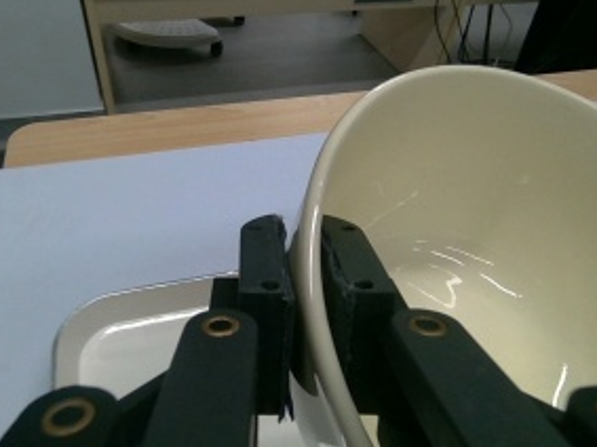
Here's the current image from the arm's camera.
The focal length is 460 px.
[request] Is the spot at pixel (553, 142) further away from the camera than the spot at pixel (435, 327)? (Y/N)
[reply] Y
[request] From where the camera is, is the spot at pixel (488, 207) the more distant one compared to the spot at pixel (344, 321)? (Y/N)
[reply] Y
[request] what depth is the spot at pixel (49, 62) at
Answer in inches. Answer in a sentence.
[reply] Along the camera's viewing axis, the spot at pixel (49, 62) is 45.1 inches out.
[request] Along the camera's viewing axis, how much farther is the spot at pixel (85, 205) than the spot at pixel (397, 412) in inches? Answer in a sentence.
[reply] From the camera, the spot at pixel (85, 205) is more distant than the spot at pixel (397, 412) by 8.9 inches.
